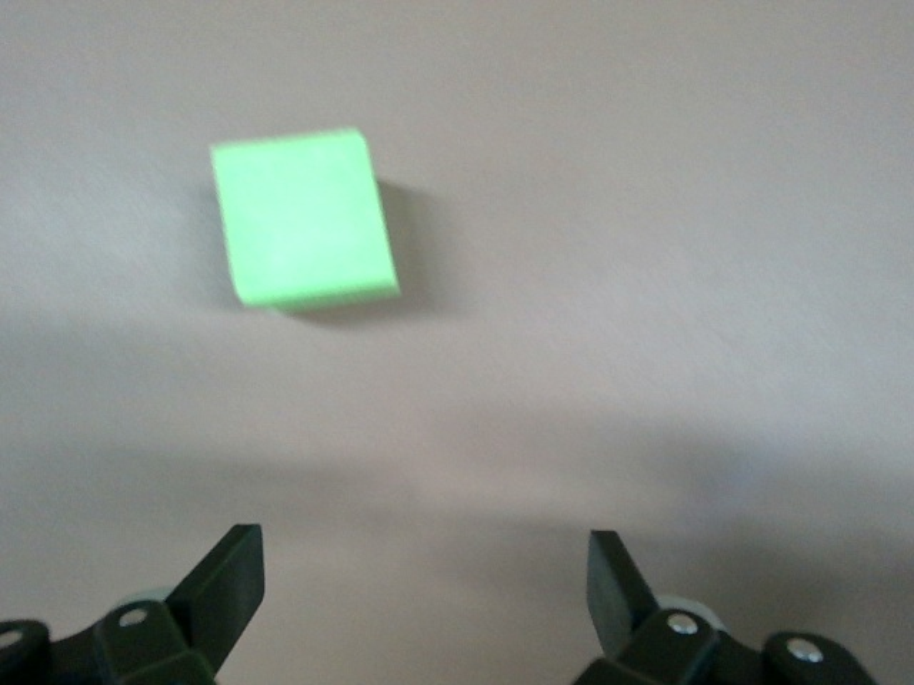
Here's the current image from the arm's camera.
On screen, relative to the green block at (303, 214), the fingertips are lower.
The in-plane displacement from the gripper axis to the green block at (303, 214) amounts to 51mm left and 110mm up.
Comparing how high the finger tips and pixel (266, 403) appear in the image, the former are lower.
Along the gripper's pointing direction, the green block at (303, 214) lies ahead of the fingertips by 61mm.
